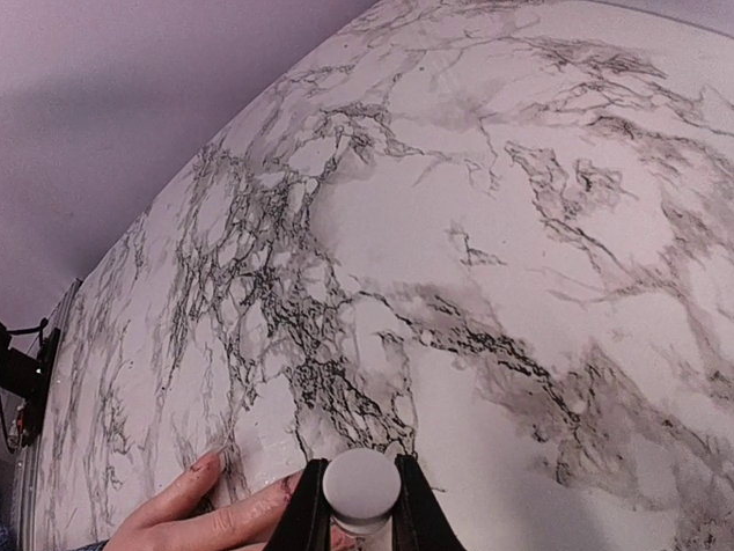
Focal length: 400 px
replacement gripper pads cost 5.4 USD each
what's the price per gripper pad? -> 5.4 USD
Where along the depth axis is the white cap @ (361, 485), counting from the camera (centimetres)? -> 7 cm
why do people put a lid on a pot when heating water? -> It keeps heat in so the water boils faster.
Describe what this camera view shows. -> A white round-topped object sits between two black gripper fingers, with a person's hand next to it and a white and grey marble-patterned surface behind.
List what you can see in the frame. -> marbled surface, hand, black gripper fingers, white round object, dark equipment at left edge
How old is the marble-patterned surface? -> can't tell from the photo
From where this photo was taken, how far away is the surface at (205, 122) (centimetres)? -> 53 cm
